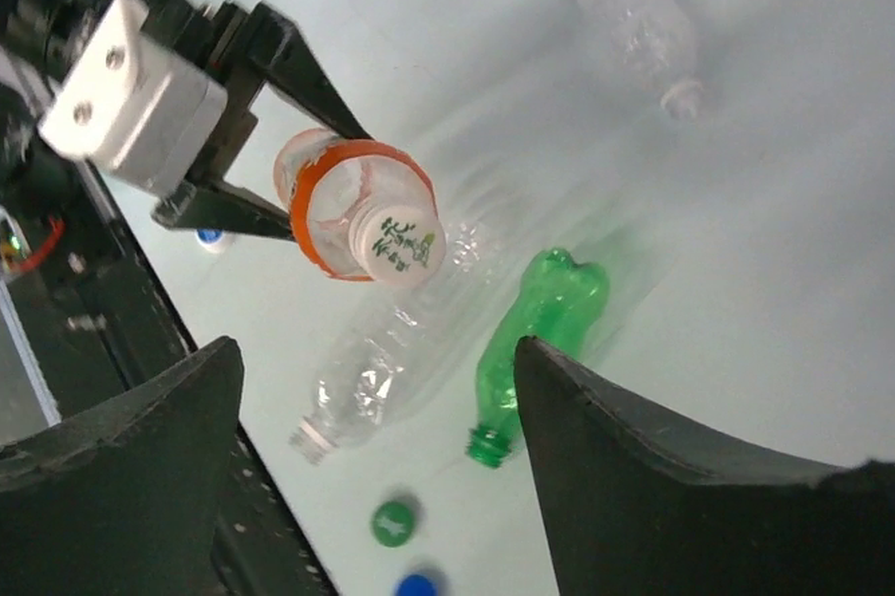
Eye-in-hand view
Would shifting the green bottle located at (564,287) to the right, in the camera's view, reduce its clearance from the green cap located at (395,521)?
Answer:
no
Told to pick the object farther right in the photo, which should the robot choose: the green bottle located at (564,287) or the green cap located at (395,521)?
Answer:
the green bottle
Sorting items by how far they are from the camera, farthest first, does the green cap located at (395,521) come after the white cap located at (395,231)?
Answer:
no
